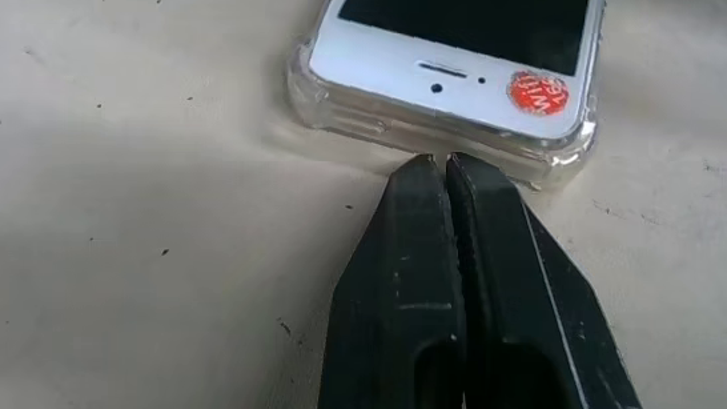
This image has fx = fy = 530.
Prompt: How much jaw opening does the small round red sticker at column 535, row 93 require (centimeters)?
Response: approx. 1.1 centimeters

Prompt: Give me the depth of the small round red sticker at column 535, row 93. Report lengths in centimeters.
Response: approx. 10.0 centimeters

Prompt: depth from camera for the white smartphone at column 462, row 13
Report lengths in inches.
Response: approx. 4.4 inches

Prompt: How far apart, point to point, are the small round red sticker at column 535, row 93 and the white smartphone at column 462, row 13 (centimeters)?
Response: approx. 2.5 centimeters

